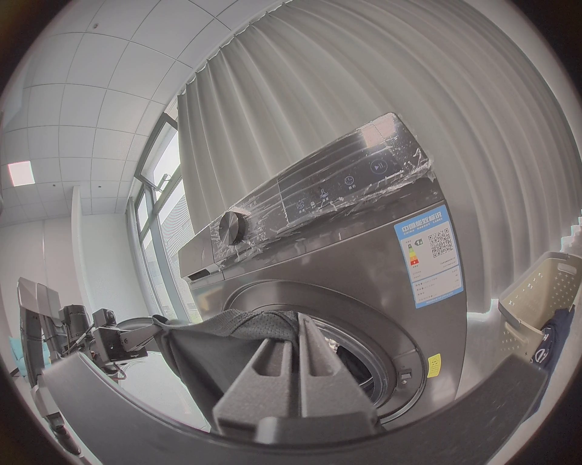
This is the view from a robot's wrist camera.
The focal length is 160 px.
Camera-to-pixel (317, 271) range, in m? Digits only.
0.206
Camera-to-pixel (344, 108) range, in m? Digits only.
0.602
Camera-to-pixel (147, 204) range, in m? Digits only.
2.103
Camera-to-pixel (282, 234) range, in m? Digits only.
0.214
Camera-to-pixel (342, 341) range, in m? Digits only.
0.203
Camera-to-pixel (363, 214) range, in m? Digits only.
0.170
